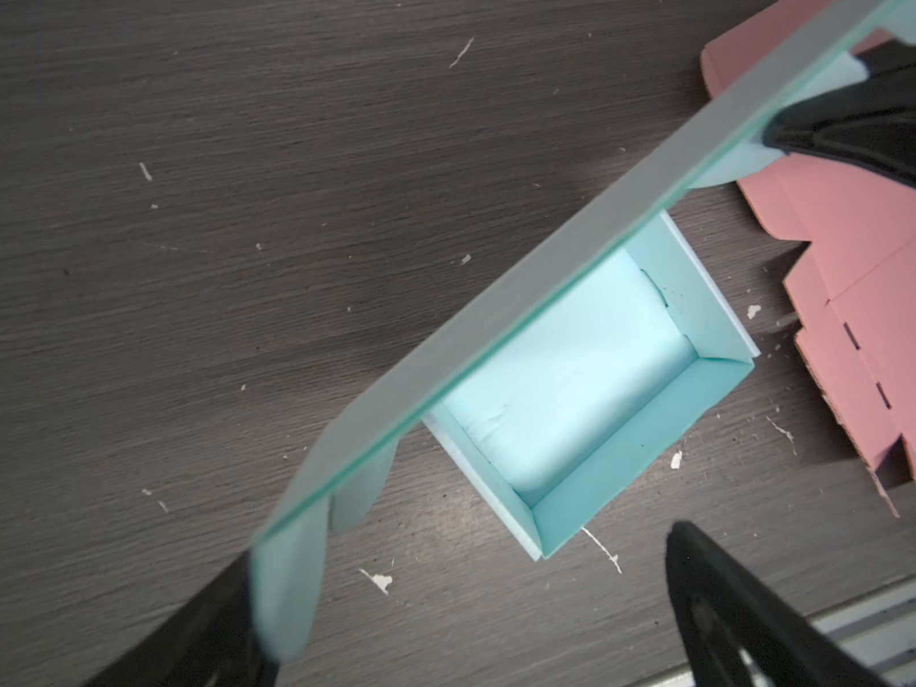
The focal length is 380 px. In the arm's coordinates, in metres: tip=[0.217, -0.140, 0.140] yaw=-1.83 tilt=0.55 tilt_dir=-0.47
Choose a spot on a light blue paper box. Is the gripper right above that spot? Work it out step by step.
Light blue paper box: at (559, 421)
Where the gripper would land: (450, 456)
Offset right in the image ≈ 0.068 m
Offset up in the image ≈ 0.008 m
Image right, in the arm's axes = (cos(yaw), sin(yaw)) = (cos(-1.83), sin(-1.83)) = (-0.256, -0.967)
Image up, in the arm's axes = (-sin(yaw), cos(yaw)) = (0.967, -0.256)
Move = offset right * image right + offset up * image up = 0.068 * (-0.256, -0.967) + 0.008 * (0.967, -0.256) = (-0.010, -0.068) m
New position = tip + move = (0.217, -0.140) + (-0.010, -0.068) = (0.207, -0.208) m
Distance to move = sqrt((-0.010)^2 + (-0.068)^2) = 0.069 m
Lined up (within 0.02 m)? 0.069 >= 0.02, so no
